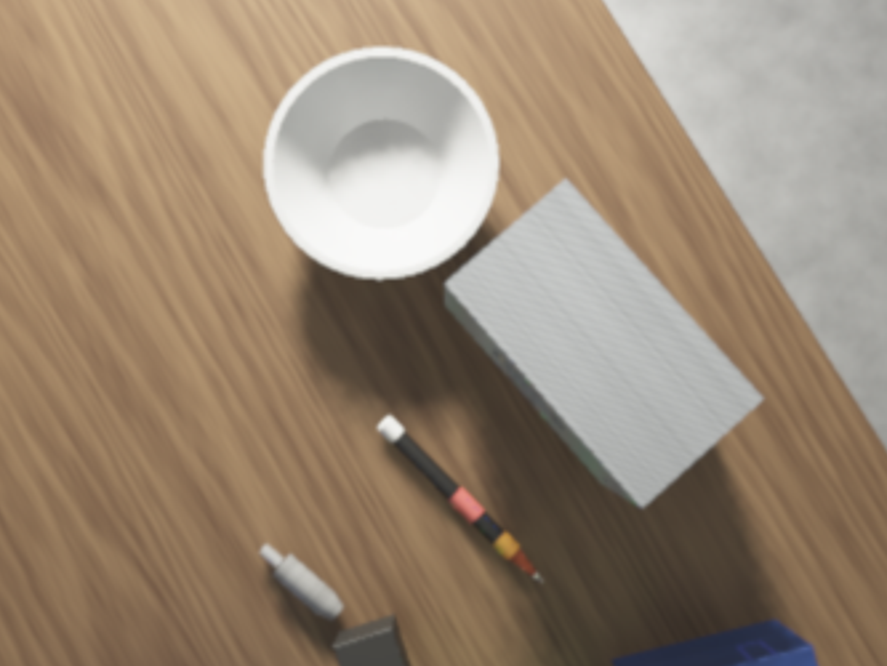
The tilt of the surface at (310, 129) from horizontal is 49 deg.
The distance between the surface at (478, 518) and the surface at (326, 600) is 3.0 inches.
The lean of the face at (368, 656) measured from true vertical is 90 deg.
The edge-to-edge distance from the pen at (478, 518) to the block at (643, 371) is 1.8 inches.
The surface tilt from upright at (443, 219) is 41 deg.
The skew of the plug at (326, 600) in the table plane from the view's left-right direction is 40 deg.
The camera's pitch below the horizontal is 87 deg.
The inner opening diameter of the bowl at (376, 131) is 3.7 inches.
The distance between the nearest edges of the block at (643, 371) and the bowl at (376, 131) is 0.5 inches.
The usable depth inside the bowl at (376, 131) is 1.0 inches.
